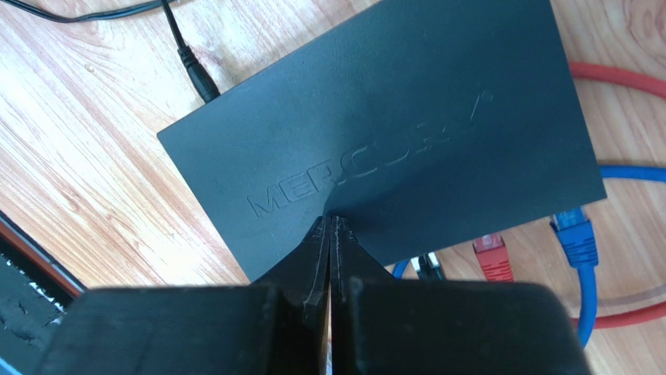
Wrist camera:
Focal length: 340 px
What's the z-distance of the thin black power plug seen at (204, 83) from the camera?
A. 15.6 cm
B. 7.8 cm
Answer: A.
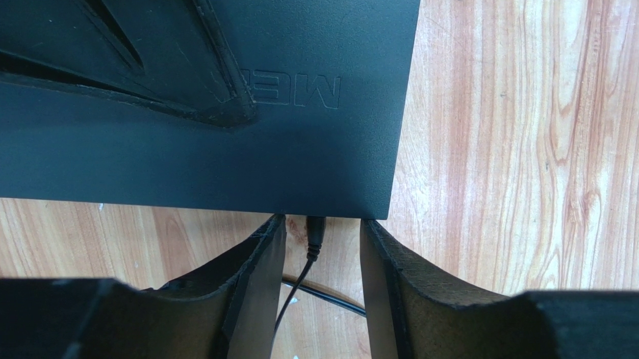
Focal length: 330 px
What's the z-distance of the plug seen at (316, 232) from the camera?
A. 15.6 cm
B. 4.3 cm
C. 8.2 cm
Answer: A.
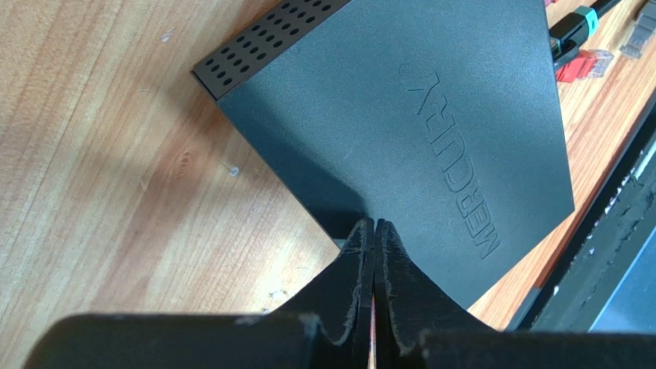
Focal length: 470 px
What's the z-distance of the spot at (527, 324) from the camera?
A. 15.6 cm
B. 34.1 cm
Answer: B.
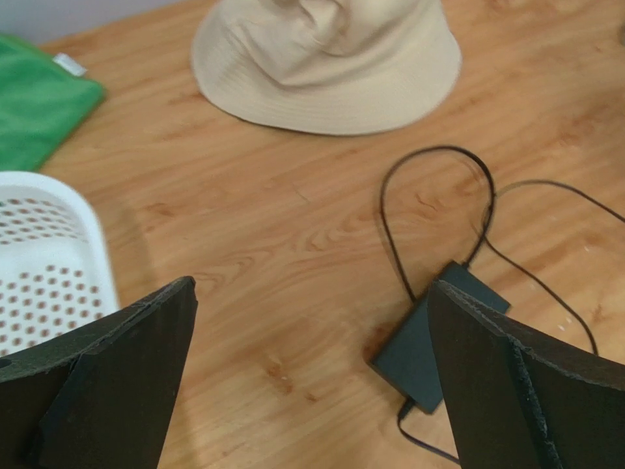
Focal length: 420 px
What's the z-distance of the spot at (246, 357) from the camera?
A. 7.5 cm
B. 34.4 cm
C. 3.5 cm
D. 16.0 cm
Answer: B.
